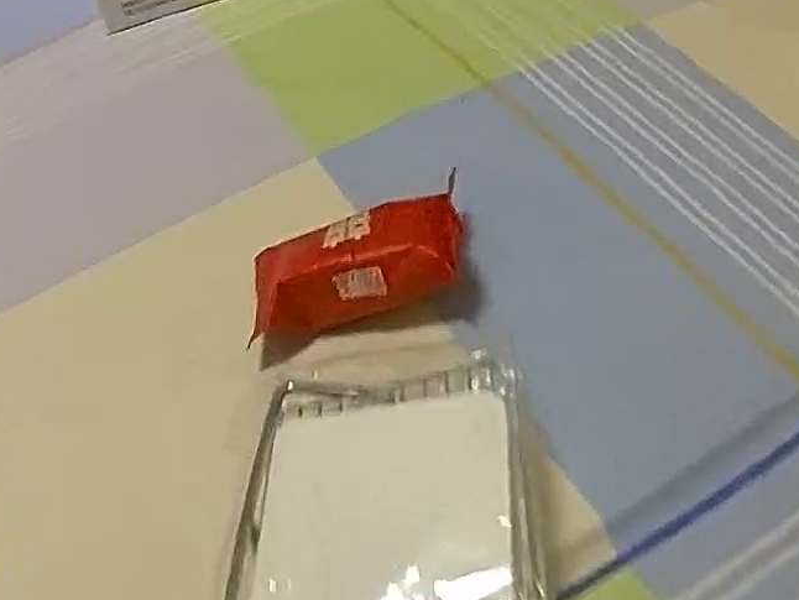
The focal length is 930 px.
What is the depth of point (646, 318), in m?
0.246
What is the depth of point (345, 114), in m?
0.319
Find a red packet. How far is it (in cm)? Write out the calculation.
Location: (388, 256)
Edge pixels: (257, 307), (463, 226)
Size in the image = sqrt((463 - 257)^2 + (307 - 226)^2) = 221 px
Physical size ≈ 5.9 cm
Depth = focal length * physical size / size in the image = 930 * 5.9 / 221 = 24.8 cm
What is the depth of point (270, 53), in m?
0.351
